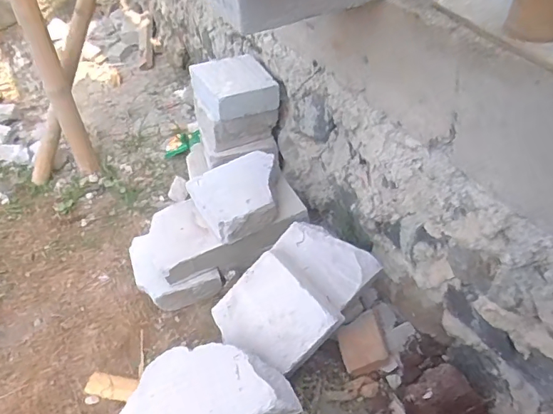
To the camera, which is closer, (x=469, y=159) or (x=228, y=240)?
(x=469, y=159)

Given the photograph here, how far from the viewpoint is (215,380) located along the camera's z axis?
2.761 feet

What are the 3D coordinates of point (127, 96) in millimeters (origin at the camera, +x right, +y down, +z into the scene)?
(-656, -487, 2052)

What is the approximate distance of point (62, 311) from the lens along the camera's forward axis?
4.079ft

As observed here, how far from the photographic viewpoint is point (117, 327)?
118.4cm

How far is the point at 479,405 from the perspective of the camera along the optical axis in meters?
0.872

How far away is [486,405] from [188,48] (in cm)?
171.5

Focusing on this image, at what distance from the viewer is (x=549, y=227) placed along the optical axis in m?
0.658

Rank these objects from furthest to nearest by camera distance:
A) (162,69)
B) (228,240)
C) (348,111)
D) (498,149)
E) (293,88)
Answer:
(162,69) > (293,88) > (228,240) > (348,111) > (498,149)

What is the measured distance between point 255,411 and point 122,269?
0.701 m

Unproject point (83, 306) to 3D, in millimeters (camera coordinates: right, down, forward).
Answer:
(-515, 267, 1247)

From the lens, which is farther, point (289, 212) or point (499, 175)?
point (289, 212)

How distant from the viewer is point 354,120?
3.323ft

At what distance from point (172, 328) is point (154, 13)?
5.774 ft

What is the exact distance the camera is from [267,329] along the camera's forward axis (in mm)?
921

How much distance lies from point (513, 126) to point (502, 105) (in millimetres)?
32

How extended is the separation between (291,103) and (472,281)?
2.250 feet

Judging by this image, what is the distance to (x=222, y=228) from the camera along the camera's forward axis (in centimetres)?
110.8

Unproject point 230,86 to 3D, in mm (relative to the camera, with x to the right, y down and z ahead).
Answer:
(-123, -323, 1250)

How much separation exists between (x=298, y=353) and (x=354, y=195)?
1.298 ft

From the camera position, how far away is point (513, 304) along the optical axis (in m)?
0.748

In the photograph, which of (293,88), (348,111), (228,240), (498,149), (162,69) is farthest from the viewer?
(162,69)

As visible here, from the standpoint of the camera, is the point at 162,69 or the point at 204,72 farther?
the point at 162,69
